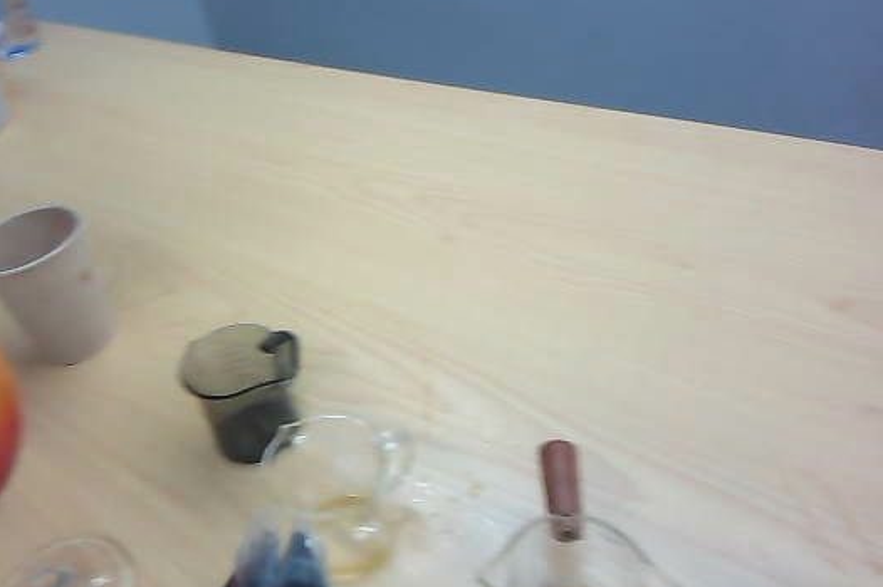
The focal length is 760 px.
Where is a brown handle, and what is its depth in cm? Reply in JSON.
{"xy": [561, 483], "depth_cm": 34.9}
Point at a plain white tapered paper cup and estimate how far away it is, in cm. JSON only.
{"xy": [46, 280], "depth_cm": 49.3}
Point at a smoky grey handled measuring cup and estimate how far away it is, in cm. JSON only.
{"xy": [242, 384], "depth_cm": 44.3}
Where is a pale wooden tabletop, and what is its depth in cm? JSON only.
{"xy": [531, 255], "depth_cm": 55.3}
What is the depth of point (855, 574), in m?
0.338
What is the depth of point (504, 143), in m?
0.686
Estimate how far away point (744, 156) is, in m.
0.607
